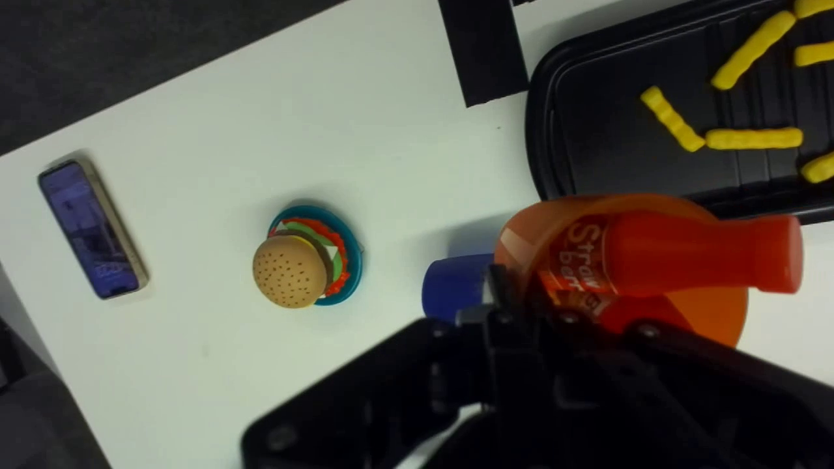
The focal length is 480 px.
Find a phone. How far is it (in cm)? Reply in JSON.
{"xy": [91, 228], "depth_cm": 50.6}
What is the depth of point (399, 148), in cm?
39.3
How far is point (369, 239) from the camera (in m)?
0.427
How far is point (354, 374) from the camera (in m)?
0.104
